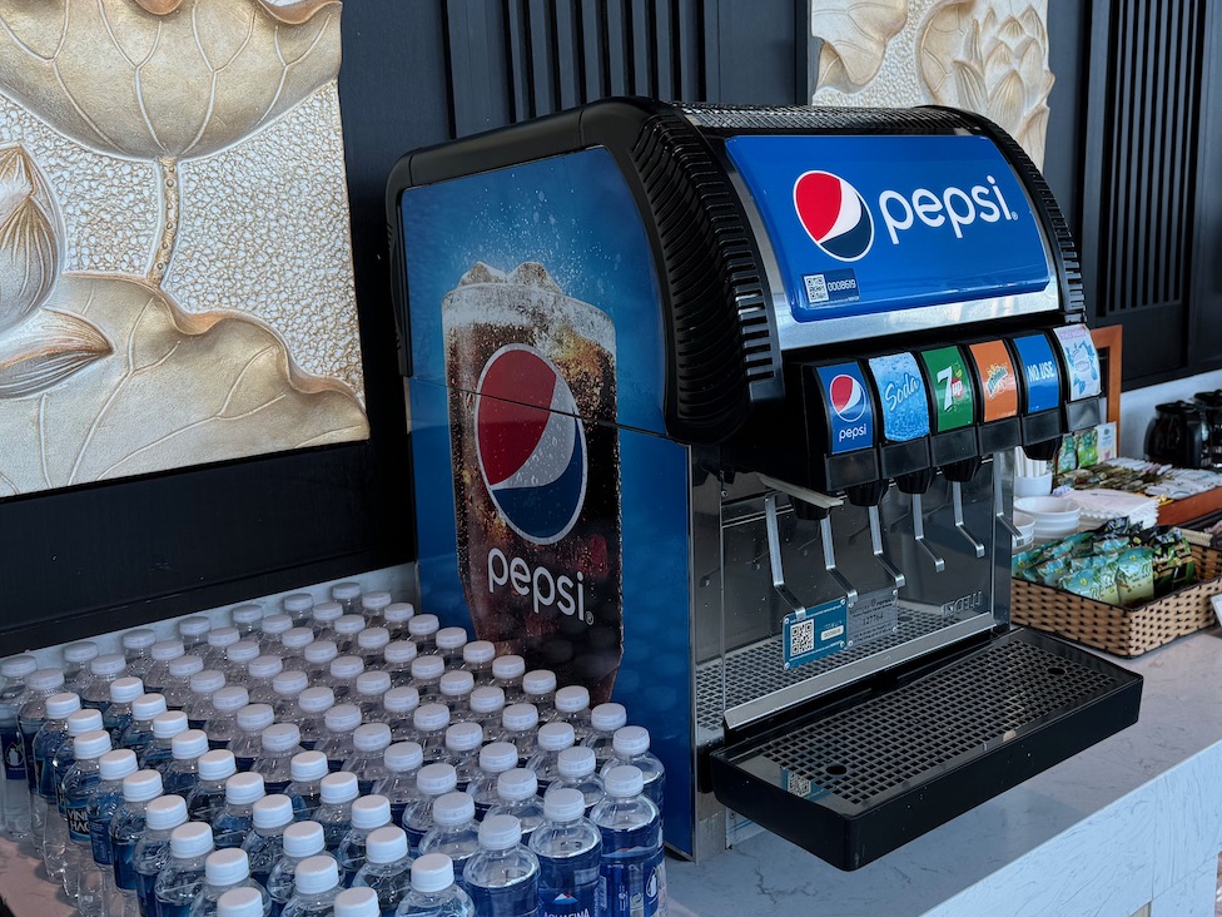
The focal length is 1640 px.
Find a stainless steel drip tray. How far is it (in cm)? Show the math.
Pixel: (923, 746)
Edges: (731, 809), (1137, 674)
Apparent size = √((1137 − 731)² + (809 − 674)²) = 428 px
Actual size ≈ 40.9 cm
Depth = focal length × actual size ÷ apparent size = 1640 × 40.9 ÷ 428 = 156.7 cm
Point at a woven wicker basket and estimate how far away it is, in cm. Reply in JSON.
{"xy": [1137, 615], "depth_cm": 211.2}
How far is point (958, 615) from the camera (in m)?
1.823
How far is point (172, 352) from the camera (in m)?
1.832
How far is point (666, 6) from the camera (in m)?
2.234
